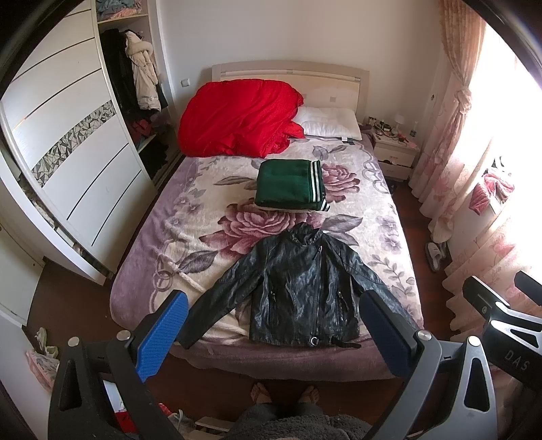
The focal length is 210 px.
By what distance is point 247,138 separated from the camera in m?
1.392

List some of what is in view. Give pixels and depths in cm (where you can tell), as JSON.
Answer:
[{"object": "wardrobe", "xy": [68, 152]}, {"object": "nightstand", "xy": [395, 149], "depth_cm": 164.7}, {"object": "white pillow", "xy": [329, 124], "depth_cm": 160.0}, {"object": "red quilt", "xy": [237, 115], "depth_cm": 142.3}, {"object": "black leather jacket", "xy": [298, 284], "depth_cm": 85.4}]

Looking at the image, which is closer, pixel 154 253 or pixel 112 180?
pixel 154 253

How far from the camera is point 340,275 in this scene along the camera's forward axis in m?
0.884

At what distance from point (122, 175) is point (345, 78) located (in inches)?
90.29

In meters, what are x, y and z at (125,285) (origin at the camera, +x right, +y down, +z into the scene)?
(-0.807, 0.308, 0.910)

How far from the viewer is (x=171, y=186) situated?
1.363m

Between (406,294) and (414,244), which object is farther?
(414,244)

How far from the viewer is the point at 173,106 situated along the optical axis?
7.026ft

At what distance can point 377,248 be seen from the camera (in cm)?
96.5

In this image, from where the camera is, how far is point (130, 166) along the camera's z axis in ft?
5.235

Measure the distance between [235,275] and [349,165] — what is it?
3.527 feet

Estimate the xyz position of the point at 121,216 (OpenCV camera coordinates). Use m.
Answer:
(-1.398, -0.122, 1.564)

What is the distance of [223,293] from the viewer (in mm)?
835

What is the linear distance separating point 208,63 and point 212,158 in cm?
133.4

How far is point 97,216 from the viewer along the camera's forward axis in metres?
1.265

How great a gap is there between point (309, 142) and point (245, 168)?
0.573m
